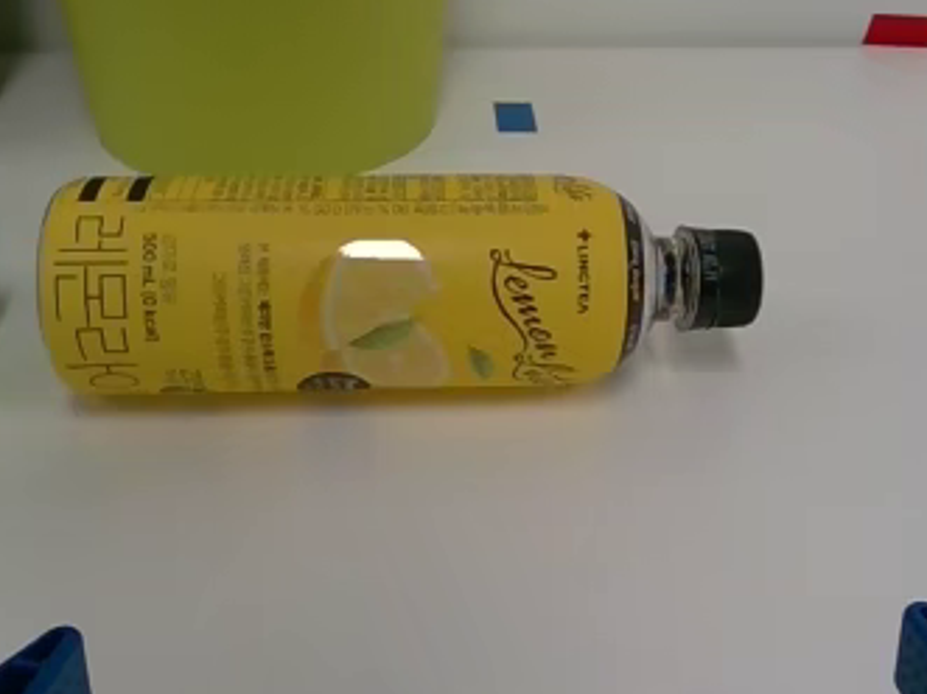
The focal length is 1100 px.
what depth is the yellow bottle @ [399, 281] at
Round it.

30cm

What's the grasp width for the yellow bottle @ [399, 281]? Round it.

6cm

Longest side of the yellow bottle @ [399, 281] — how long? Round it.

20cm

